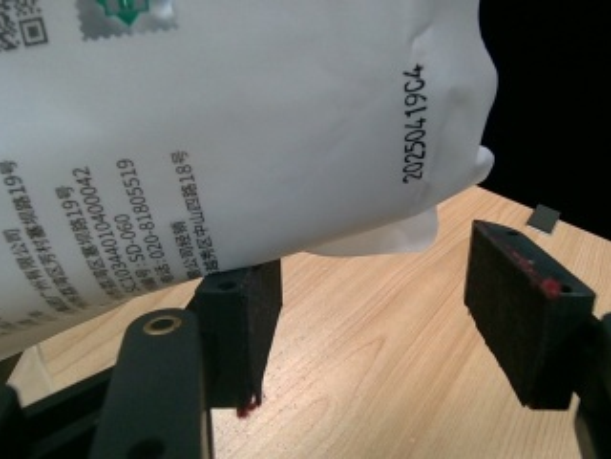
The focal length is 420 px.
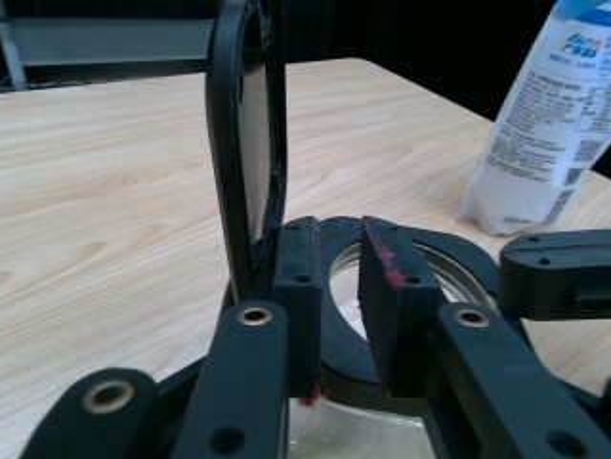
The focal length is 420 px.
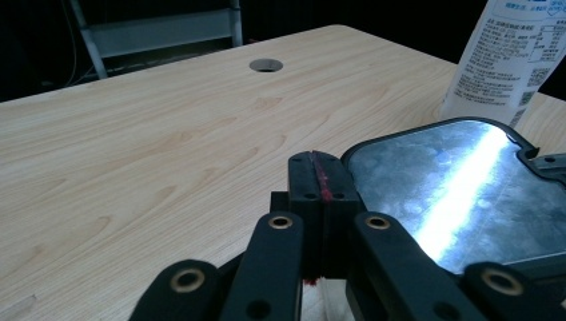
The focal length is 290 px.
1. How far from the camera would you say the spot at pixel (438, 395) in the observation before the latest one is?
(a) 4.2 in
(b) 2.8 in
(b) 2.8 in
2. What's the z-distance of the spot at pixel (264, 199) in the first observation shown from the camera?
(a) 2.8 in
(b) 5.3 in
(a) 2.8 in
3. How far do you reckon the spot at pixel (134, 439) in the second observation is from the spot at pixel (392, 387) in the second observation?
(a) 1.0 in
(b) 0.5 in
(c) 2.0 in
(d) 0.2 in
(c) 2.0 in
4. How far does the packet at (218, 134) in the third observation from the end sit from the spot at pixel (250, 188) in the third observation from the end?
0.4 in
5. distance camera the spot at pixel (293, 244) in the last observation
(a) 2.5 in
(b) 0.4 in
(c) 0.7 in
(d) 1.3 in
(a) 2.5 in
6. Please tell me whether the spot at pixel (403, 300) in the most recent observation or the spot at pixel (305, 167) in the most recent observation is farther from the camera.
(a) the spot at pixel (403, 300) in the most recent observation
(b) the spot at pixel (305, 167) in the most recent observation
(b) the spot at pixel (305, 167) in the most recent observation
